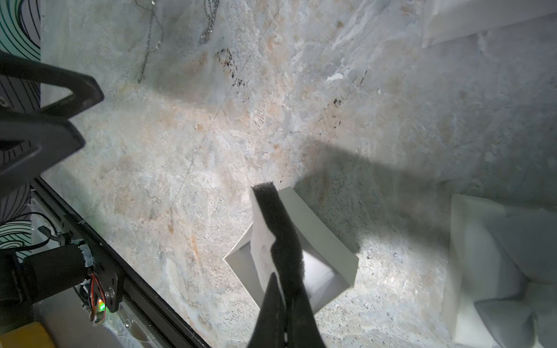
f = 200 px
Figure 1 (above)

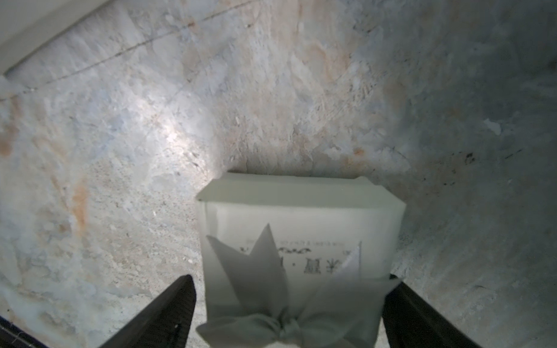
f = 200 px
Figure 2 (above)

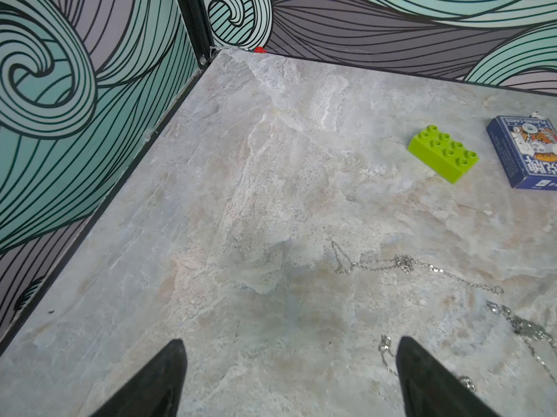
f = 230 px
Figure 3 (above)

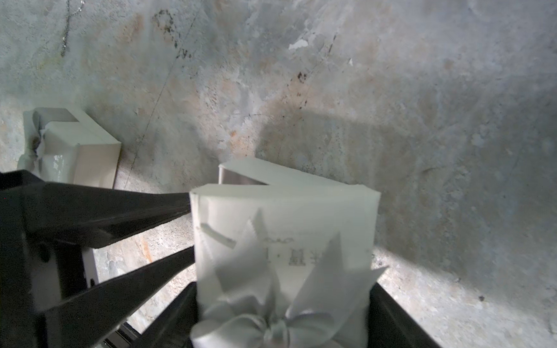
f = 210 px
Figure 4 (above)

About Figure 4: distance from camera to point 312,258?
72 millimeters.
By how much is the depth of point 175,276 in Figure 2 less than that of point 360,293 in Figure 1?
23 millimeters.
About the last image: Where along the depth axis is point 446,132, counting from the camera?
105 millimeters.
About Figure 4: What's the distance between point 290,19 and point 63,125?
191 millimeters.
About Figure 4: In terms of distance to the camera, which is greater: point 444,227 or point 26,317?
Point 444,227.
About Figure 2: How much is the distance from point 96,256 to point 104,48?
102 millimeters.
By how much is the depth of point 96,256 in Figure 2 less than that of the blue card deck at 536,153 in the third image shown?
120 millimeters.
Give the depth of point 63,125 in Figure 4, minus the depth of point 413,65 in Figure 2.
82 millimeters.
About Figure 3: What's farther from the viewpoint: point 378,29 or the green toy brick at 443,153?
Point 378,29.
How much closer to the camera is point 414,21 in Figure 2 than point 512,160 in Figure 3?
161 millimeters.
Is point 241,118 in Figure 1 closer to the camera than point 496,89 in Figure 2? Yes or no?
No.
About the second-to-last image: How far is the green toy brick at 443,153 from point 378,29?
233 millimeters.
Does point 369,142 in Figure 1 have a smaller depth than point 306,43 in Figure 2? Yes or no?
No.
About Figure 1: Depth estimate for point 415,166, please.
124 millimeters.
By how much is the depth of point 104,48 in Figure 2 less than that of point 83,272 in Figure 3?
145 millimeters.
